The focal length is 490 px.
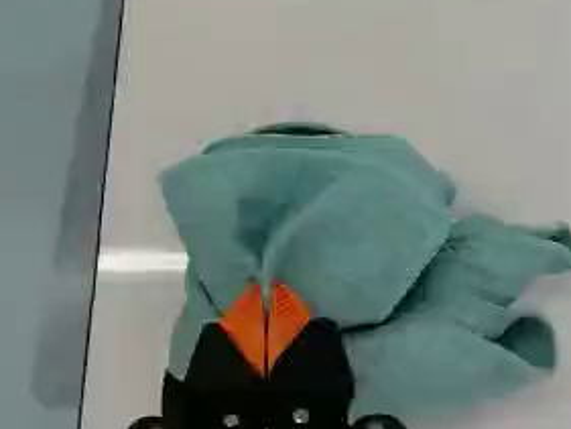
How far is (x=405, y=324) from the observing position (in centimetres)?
21.3

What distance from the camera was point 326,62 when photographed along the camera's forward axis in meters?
0.310

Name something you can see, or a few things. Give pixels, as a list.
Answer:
- bunched towel [336, 234]

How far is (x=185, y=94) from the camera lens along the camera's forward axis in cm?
32.1

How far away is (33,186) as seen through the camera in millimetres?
1247

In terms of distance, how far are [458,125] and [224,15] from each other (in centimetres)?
17.4

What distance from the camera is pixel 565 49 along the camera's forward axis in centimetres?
28.2

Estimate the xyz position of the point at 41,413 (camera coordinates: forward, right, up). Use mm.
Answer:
(1069, -557, -455)

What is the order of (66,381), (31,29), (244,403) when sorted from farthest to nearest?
(31,29) → (66,381) → (244,403)

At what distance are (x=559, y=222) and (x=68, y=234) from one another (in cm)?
115.7

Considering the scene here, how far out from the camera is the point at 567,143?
0.872 feet

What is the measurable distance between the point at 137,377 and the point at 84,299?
95.7cm

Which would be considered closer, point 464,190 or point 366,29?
point 464,190

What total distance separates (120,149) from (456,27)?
0.225 m

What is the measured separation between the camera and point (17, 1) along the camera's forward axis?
1.453 meters

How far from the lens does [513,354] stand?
0.719 ft

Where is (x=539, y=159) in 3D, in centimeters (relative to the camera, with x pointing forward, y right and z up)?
(26.6, 13.5, 2.9)

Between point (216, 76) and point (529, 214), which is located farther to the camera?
point (216, 76)
